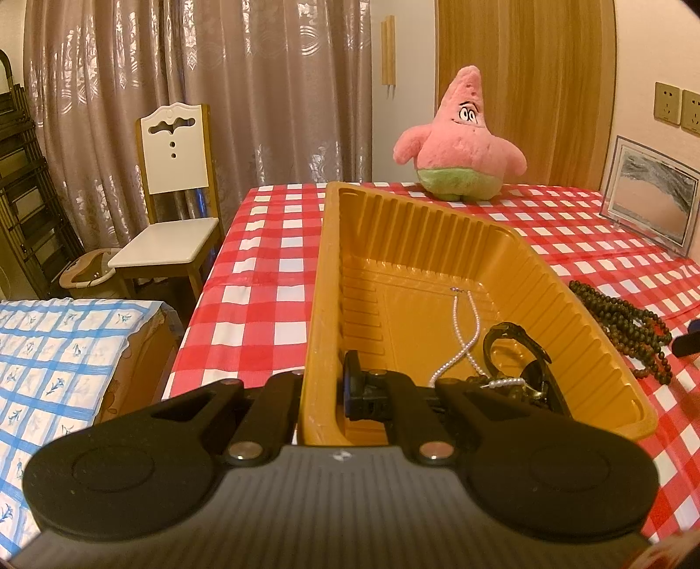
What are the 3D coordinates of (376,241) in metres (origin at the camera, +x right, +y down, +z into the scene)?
(0.033, -0.035, 0.312)

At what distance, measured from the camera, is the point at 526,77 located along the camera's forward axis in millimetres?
493

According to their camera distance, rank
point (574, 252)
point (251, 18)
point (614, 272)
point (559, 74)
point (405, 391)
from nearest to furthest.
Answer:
point (405, 391), point (614, 272), point (574, 252), point (559, 74), point (251, 18)

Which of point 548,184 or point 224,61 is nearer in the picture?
point 548,184

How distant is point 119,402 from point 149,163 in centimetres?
109.4

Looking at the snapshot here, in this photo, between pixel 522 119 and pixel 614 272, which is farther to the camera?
pixel 522 119

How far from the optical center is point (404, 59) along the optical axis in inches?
26.68

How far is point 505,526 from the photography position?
36 mm

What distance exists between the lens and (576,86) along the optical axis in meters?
0.493

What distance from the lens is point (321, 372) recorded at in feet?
0.370

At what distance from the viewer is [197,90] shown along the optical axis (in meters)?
1.128

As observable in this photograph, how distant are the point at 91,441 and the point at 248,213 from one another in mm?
463

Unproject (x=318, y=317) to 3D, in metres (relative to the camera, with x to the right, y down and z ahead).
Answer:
(-0.010, 0.017, 0.140)

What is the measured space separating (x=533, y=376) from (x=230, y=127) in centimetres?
142.4

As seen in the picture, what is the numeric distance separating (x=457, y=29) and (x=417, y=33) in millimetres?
140

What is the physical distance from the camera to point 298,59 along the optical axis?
1.132 metres

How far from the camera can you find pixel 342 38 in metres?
1.093

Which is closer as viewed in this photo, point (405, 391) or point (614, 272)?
point (405, 391)

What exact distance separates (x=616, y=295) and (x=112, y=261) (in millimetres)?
1464

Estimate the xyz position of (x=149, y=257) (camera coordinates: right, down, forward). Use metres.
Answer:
(-0.719, -0.074, 1.071)

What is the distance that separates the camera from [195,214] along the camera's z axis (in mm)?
1388

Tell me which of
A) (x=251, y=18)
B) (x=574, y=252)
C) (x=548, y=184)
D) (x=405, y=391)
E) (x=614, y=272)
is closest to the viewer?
(x=405, y=391)

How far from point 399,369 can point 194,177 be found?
1.336m
